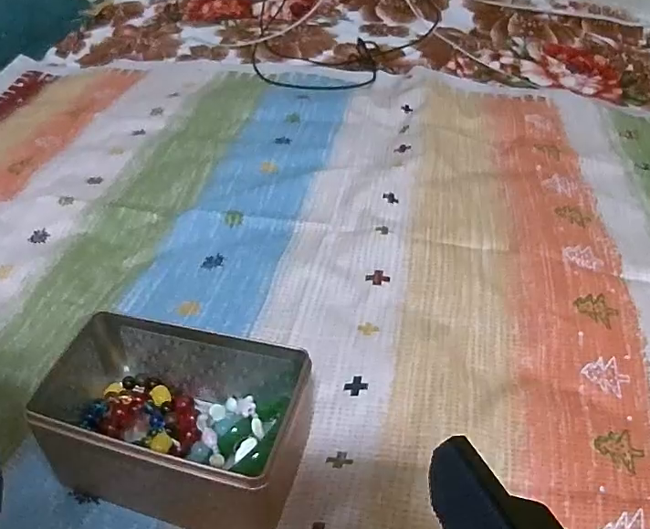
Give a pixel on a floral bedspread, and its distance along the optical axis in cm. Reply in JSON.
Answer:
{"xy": [501, 40], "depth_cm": 89.3}

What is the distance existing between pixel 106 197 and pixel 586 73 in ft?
2.517

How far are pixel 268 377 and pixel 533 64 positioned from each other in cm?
76.3

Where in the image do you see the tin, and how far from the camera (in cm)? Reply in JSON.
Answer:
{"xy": [172, 497], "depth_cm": 26.6}

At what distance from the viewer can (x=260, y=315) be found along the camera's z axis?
16.74 inches

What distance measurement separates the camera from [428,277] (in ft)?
1.502

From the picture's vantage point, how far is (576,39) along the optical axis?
0.881 metres

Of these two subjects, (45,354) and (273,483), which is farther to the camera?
(45,354)

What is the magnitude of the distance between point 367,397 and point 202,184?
1.052ft

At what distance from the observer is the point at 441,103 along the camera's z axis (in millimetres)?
737

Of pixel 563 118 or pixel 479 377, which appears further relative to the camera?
pixel 563 118

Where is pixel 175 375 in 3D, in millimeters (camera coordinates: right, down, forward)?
(-95, 71, 348)

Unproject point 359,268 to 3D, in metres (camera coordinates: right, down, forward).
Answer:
(0.028, 0.003, 0.466)

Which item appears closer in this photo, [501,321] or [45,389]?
[45,389]

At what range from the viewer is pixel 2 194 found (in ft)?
1.884

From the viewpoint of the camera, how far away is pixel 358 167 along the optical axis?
591 mm

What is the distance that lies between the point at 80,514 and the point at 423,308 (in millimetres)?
285

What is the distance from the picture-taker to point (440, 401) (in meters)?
0.360

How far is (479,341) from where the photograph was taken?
1.332 ft
